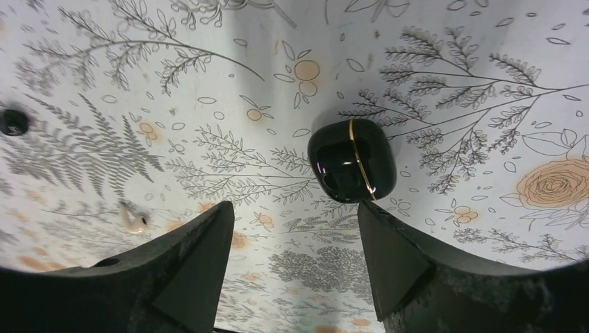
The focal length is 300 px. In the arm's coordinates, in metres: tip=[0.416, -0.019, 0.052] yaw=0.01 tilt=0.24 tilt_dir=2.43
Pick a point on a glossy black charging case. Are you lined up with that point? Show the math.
Glossy black charging case: at (349, 149)
Going straight down, the gripper lands at: (310, 148)
Gap right in the image: about 0.023 m
Gap up in the image: about 0.018 m
Image right, in the arm's axes = (cos(yaw), sin(yaw)) = (cos(0.01), sin(0.01)) = (1.000, 0.010)
Image up, in the arm's axes = (-sin(yaw), cos(yaw)) = (-0.010, 1.000)
Move = gap right * image right + gap up * image up = 0.023 * (1.000, 0.010) + 0.018 * (-0.010, 1.000) = (0.023, 0.018) m
Target = tip + move = (0.416, -0.019) + (0.023, 0.018) = (0.439, -0.001) m
Length of the move = sqrt(0.023^2 + 0.018^2) = 0.029 m
Lined up (within 0.02 m)? 0.029 >= 0.02, so no
